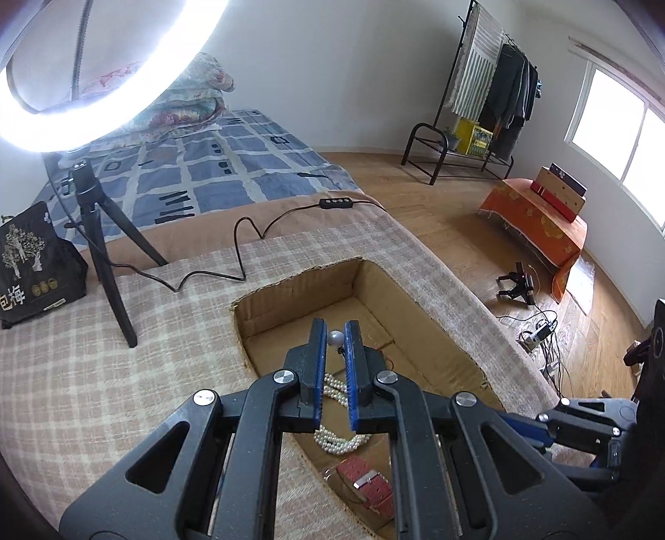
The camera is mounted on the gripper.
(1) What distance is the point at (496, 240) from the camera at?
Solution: 1.263m.
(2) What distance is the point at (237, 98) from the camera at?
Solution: 1.121m.
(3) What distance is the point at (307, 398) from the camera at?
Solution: 0.072m.
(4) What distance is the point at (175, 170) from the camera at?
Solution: 0.543m.
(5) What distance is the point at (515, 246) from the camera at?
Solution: 1.273m.
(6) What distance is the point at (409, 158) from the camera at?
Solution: 1.921m.
